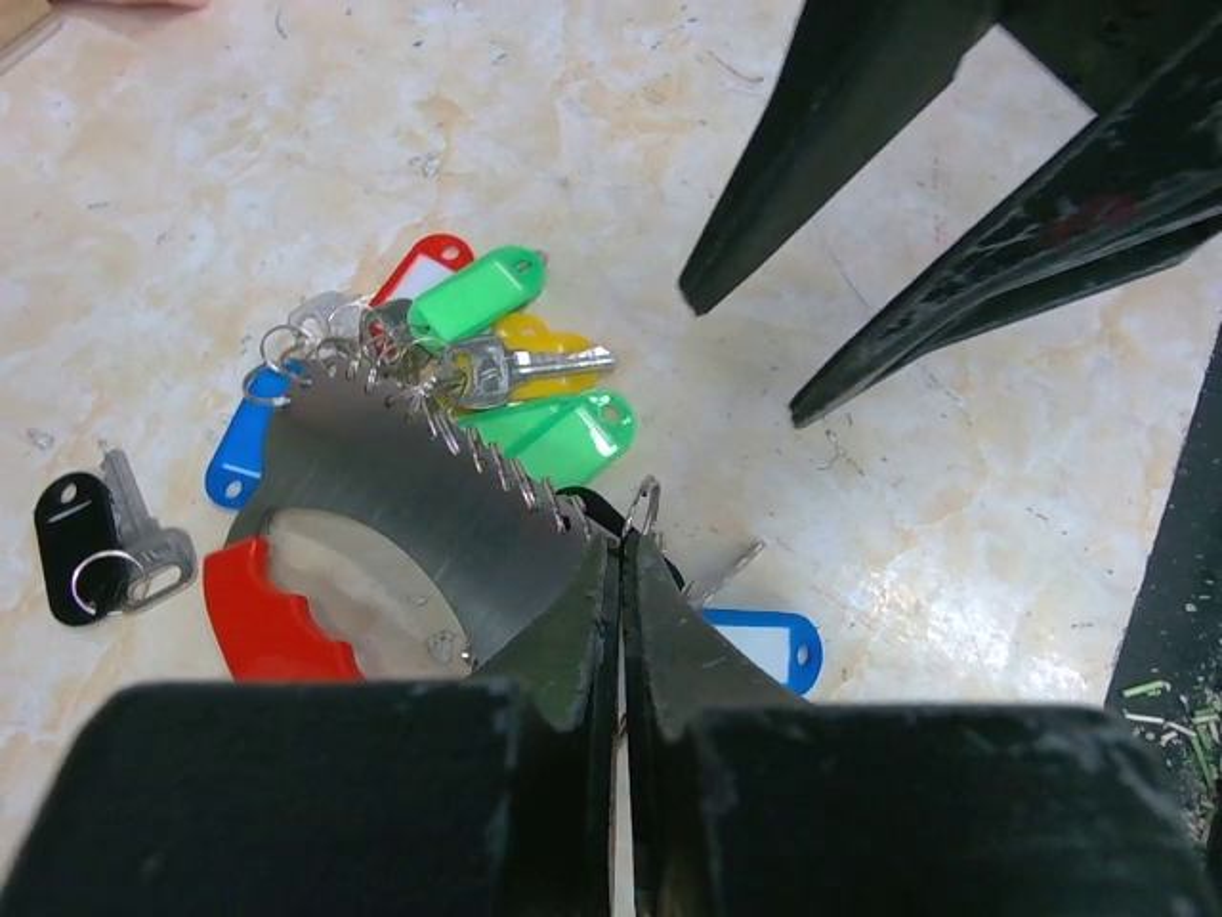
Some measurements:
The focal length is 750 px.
For the black tag at (73, 520), the width is 2.2 cm.
Looking through the camera, the red grip at (270, 639) is about 19.5 cm away.
